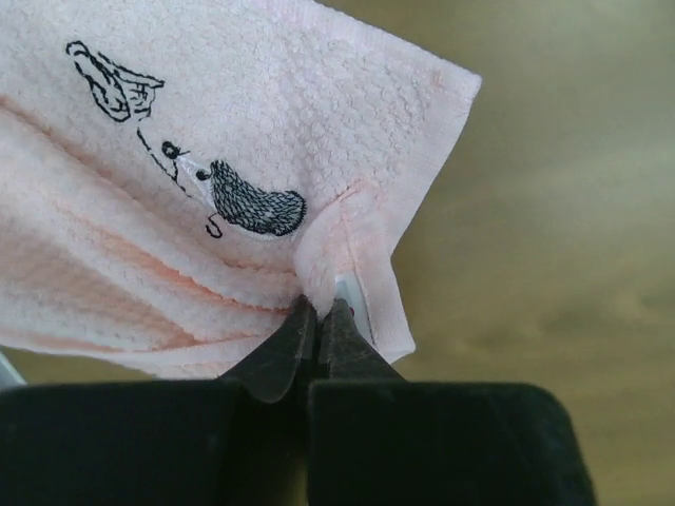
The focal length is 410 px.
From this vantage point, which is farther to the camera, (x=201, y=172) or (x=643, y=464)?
(x=643, y=464)

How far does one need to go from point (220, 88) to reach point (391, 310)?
0.294 ft

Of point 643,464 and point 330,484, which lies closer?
point 330,484

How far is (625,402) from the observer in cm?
16.9

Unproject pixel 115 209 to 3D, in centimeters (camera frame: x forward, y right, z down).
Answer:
(13.2, -7.3, -1.6)

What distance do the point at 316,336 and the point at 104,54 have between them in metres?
0.102

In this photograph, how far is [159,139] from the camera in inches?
5.01

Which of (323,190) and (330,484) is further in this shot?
(323,190)

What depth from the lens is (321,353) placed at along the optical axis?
9.3 centimetres

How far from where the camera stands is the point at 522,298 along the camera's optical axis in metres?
0.150

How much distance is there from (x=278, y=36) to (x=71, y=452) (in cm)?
11.5

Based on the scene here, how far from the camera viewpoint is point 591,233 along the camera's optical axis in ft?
0.453

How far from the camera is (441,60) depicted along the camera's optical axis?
117 millimetres

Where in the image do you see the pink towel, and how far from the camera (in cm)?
[158,158], 12.9 cm

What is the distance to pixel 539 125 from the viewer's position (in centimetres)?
12.4

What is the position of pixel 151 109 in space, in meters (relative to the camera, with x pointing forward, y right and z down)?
(0.124, -0.057, -0.045)

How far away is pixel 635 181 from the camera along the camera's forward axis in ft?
0.425

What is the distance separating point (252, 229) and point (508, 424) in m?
0.115
